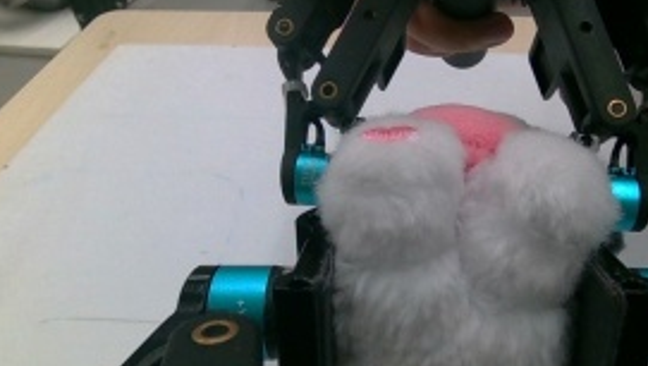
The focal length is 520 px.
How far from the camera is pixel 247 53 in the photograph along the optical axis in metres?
0.546

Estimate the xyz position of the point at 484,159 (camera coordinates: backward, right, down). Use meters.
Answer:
(-0.084, 0.027, -0.004)

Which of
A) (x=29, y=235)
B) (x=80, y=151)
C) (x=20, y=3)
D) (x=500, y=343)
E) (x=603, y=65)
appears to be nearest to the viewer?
(x=500, y=343)

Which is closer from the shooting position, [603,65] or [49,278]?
[603,65]

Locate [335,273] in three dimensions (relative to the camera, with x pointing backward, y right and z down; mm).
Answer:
(-85, 2, 15)

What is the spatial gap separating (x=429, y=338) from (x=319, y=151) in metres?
0.077

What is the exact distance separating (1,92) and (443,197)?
2.106 m

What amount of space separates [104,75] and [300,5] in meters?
0.447

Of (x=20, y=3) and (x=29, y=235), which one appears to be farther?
(x=20, y=3)

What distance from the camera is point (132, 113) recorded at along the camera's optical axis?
0.486 meters

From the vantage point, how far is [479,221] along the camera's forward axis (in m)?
0.077

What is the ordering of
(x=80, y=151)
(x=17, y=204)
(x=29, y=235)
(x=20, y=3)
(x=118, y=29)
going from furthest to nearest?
1. (x=20, y=3)
2. (x=118, y=29)
3. (x=80, y=151)
4. (x=17, y=204)
5. (x=29, y=235)

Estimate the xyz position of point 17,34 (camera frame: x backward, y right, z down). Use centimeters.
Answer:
(-207.5, -110.2, -53.5)

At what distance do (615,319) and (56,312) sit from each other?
1.111ft

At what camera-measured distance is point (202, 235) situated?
1.202 feet

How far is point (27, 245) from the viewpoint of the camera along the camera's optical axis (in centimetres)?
37.8

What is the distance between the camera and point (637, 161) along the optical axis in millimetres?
125

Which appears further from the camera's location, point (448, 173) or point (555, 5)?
point (555, 5)

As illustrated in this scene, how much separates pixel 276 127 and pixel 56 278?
0.196 meters

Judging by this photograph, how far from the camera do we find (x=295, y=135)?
5.79 inches

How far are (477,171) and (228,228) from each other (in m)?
0.302

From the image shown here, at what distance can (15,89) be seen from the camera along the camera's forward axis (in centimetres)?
186.6

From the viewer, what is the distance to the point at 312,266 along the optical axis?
8.1 cm
